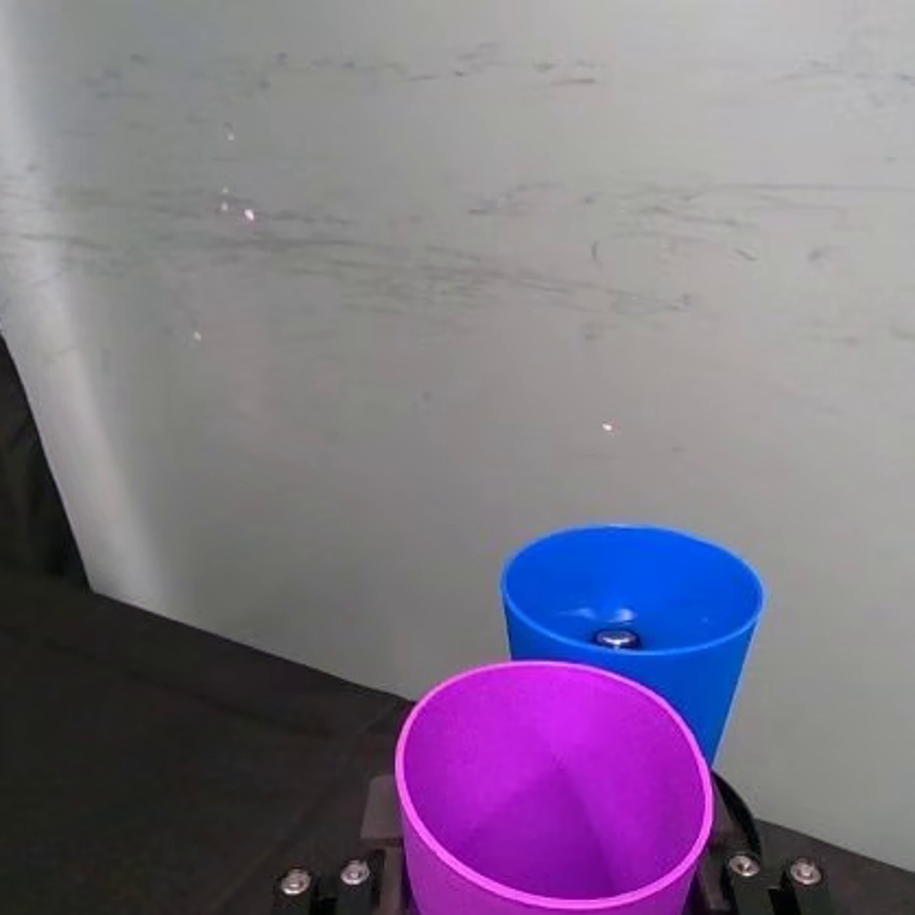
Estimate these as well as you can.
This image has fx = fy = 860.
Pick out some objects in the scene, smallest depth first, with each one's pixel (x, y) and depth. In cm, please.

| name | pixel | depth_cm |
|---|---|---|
| small metal object | [616, 638] | 22.1 |
| blue cup | [671, 612] | 23.0 |

